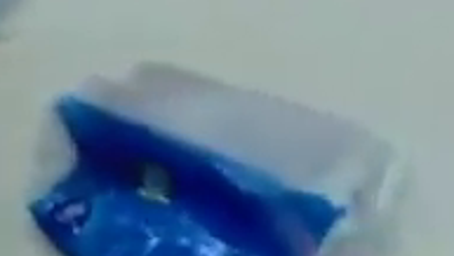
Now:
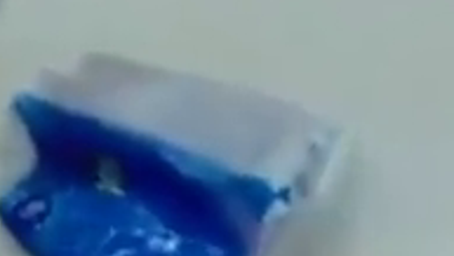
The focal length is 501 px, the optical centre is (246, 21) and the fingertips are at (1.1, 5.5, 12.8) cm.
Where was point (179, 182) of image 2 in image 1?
[235, 195]
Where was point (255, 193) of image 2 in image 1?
[312, 209]
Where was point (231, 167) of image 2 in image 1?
[287, 182]
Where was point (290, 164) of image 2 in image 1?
[348, 181]
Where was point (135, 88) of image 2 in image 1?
[188, 97]
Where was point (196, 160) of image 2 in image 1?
[252, 174]
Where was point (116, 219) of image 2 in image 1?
[160, 227]
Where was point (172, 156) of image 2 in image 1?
[228, 169]
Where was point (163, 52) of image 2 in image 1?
[198, 53]
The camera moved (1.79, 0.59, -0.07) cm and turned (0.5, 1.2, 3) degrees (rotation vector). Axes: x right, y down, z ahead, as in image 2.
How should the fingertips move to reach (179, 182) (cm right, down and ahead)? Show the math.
Same point in image 1: (235, 195)
Lens distortion: small
With the camera's turn undone = (235, 195) rotated by (-0.5, -1.2, -3) degrees = (234, 201)
Disparity in x = 234 - 179 = 55 px
Pixels from centre = 234 - 246 = -12 px
Depth = (focal length * move right - pixels from centre * move ahead) / disparity = (501 * 1.79 - (-12) * (-0.07)) / 55 = (896.79 - 0.84) / 55 = 895.95 / 55 = 16.3 cm
Right of the camera ≈ -2.3 cm
Down from the camera ≈ 5.5 cm
From the fingertips = (right, down, depth) - fingertips = (-2.3, 5.5, 16.3) - (1.1, 5.5, 12.8) = (-3.4, 0.0, 3.5) cm
Is that point where the fingertips would close? no
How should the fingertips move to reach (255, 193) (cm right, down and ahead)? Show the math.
Same point in image 1: (312, 209)
Lens distortion: too large to triangulate
Depth by eye ≈ 14.8 cm
Right of the camera ≈ 0.3 cm
Down from the camera ≈ 5.3 cm
From the fingertips = (right, down, depth) - fingertips = (0.3, 5.3, 14.8) - (1.1, 5.5, 12.8) = (-0.8, -0.2, 2.0) cm
Is that point where the fingertips would close? no
